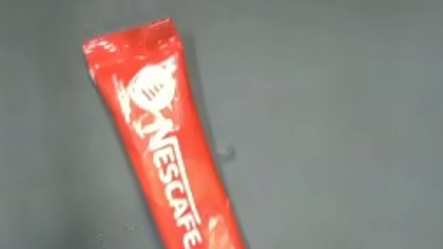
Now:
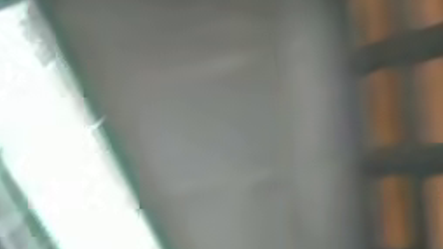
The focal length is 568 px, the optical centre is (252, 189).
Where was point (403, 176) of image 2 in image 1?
out of view
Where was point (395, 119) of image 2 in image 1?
out of view
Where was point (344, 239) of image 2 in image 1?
out of view
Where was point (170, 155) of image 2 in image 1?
out of view
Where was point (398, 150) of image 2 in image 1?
out of view
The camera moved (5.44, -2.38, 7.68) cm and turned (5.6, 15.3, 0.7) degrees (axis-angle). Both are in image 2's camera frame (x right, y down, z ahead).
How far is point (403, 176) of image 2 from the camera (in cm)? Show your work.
In image 1: out of view, so can't triangulate
Depth by eye ~ 18.2 cm
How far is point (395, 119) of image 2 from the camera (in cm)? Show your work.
In image 1: out of view, so can't triangulate
Depth by eye ~ 18.1 cm
